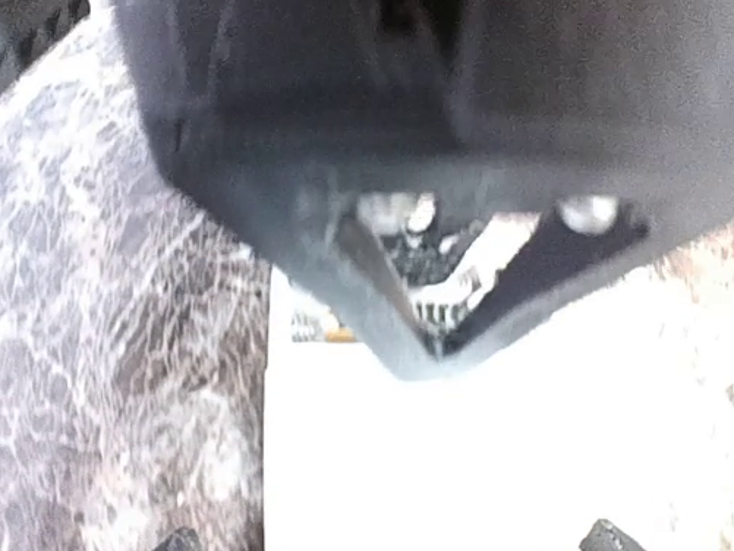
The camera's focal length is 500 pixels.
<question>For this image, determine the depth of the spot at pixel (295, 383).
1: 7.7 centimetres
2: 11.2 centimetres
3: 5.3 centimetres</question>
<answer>2</answer>
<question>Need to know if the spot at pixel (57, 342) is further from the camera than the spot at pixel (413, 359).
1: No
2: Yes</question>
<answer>2</answer>
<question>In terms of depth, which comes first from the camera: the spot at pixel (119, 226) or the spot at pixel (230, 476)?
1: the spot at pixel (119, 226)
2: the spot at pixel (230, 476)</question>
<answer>2</answer>
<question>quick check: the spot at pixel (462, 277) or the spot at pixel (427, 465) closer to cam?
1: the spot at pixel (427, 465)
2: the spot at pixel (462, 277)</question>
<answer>1</answer>
